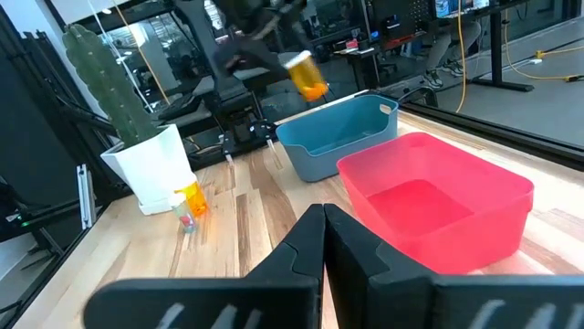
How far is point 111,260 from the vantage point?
47.3 centimetres

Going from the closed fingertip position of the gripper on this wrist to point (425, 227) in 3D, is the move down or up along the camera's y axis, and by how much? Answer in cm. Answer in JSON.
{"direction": "down", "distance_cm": 5.1}

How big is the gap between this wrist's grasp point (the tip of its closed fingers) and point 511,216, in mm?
216

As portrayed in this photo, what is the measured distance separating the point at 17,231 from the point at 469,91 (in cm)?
351.3

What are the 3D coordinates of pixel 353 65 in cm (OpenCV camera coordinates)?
(51.0, -93.0, 276.0)

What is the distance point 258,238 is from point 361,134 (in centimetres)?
32.1

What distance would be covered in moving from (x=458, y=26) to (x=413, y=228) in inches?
105.99

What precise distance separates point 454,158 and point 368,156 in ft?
0.345

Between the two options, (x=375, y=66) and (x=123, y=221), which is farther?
(x=375, y=66)

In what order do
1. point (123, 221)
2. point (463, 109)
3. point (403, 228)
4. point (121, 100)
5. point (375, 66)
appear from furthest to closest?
point (375, 66) → point (463, 109) → point (123, 221) → point (121, 100) → point (403, 228)

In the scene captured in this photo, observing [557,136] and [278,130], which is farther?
[557,136]

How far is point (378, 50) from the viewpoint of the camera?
2.388 meters

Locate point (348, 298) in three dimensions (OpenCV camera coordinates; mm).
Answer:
(12, 32, 72)

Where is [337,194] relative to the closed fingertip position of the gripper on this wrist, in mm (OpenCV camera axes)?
(47, 26, 341)

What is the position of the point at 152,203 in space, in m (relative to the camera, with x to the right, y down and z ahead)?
(-0.287, 0.075, 0.577)

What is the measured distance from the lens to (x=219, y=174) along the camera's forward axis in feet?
2.215

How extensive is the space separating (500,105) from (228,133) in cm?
260.3

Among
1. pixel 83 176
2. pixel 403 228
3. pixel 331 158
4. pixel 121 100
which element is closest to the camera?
pixel 403 228

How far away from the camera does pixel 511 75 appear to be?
3.080 m

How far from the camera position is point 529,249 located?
266 mm

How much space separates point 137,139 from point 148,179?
0.079m

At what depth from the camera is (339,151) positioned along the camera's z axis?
18.73 inches

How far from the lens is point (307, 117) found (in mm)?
589

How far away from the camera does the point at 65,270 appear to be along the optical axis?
0.486 meters

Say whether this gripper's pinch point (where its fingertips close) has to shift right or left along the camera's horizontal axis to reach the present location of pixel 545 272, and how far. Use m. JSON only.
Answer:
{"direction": "right", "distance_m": 0.193}

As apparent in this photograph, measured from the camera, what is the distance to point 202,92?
42.94 inches

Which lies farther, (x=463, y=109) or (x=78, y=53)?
(x=463, y=109)
